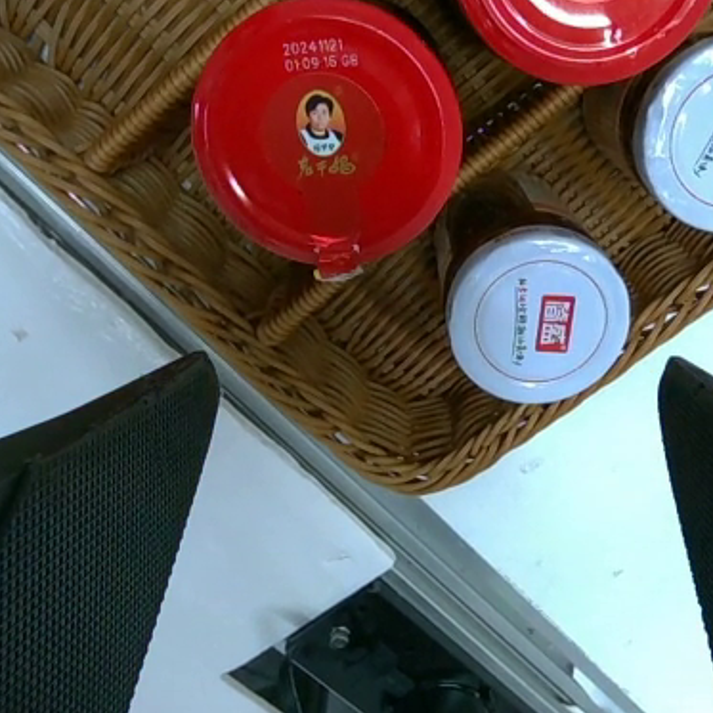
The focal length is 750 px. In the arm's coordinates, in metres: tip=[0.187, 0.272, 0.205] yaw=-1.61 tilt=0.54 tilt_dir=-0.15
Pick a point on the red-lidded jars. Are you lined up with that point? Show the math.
Red-lidded jars: at (327, 129)
Where the gripper would land: (424, 176)
Error right in the image ≈ -0.025 m
Error up in the image ≈ 0.041 m
Image right, in the arm's axes = (cos(yaw), sin(yaw)) = (cos(-1.61), sin(-1.61)) = (-0.039, -0.999)
Image up, in the arm's axes = (-sin(yaw), cos(yaw)) = (0.999, -0.039)
Move = error right · image right + error up · image up = -0.025 · (-0.039, -0.999) + 0.041 · (0.999, -0.039) = (0.042, 0.023) m
New position = tip + move = (0.187, 0.272) + (0.042, 0.023) = (0.229, 0.295) m
Length of the move = √(0.042² + 0.023²) = 0.048 m
Lined up (within 0.02 m)? 0.048 ≥ 0.02, so no
